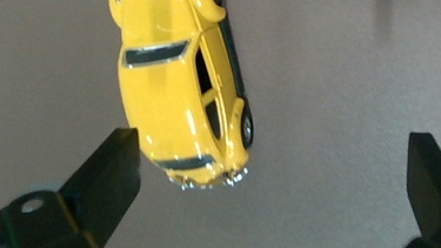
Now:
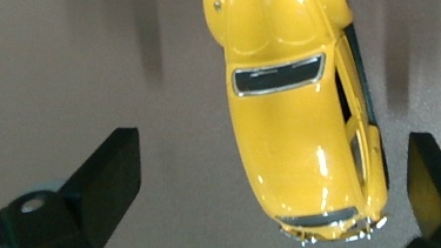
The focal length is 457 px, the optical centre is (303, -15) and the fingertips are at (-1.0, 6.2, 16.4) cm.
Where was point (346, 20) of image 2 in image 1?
[214, 15]
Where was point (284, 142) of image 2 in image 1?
[155, 103]
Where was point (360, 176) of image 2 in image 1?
[216, 133]
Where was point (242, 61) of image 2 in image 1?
[132, 42]
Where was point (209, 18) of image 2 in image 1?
[112, 8]
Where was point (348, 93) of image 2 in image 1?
[210, 70]
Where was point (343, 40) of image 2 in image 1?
[214, 29]
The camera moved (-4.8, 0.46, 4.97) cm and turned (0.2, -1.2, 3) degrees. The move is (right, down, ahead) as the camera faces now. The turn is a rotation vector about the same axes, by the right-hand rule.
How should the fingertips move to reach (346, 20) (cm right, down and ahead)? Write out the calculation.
Same point in image 1: (214, 15)
Lens distortion: small
With the camera's turn undone = (214, 15) rotated by (-0.2, 1.2, -3) degrees = (226, 21)
Shift in x = 226 − 346 = -120 px
Pixels from centre = 226 − 303 = -77 px
Depth = (focal length × move right − pixels from centre × move ahead) ÷ shift = (457 × (-4.8) − (-77) × 4.97) ÷ (-120) = (-2193.6 − (-382.69)) ÷ (-120) = -1810.91 ÷ (-120) = 15.1 cm
Right of the camera = (x − centre x) × depth ÷ focal length = (346 − 303) × 15.1 ÷ 457 = 1.4 cm
Down from the camera = (y − centre y) × depth ÷ focal length = (20 − (-15)) × 15.1 ÷ 457 = 1.2 cm
Offset = (right, down, depth) − fingertips = (1.4, 1.2, 15.1) − (-1.0, 6.2, 16.4) = (2.4, -5.0, -1.3) cm
Would the fingertips close on that exact spot? no
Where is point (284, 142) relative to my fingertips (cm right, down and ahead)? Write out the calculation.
Same point in image 1: (155, 103)
Lens distortion: small
With the camera's turn undone = (155, 103) rotated by (-0.2, 1.2, -3) degrees = (172, 111)
Shift in x = 172 − 284 = -112 px
Pixels from centre = 172 − 303 = -131 px
Depth = (focal length × move right − pixels from centre × move ahead) ÷ shift = (457 × (-4.8) − (-131) × 4.97) ÷ (-112) = (-2193.6 − (-651.07)) ÷ (-112) = -1542.53 ÷ (-112) = 13.8 cm
Right of the camera = (x − centre x) × depth ÷ focal length = (284 − 303) × 13.8 ÷ 457 = -0.6 cm
Down from the camera = (y − centre y) × depth ÷ focal length = (142 − (-15)) × 13.8 ÷ 457 = 4.7 cm
Offset = (right, down, depth) − fingertips = (-0.6, 4.7, 13.8) − (-1.0, 6.2, 16.4) = (0.4, -1.5, -2.6) cm
Would the fingertips close on that exact spot? maybe
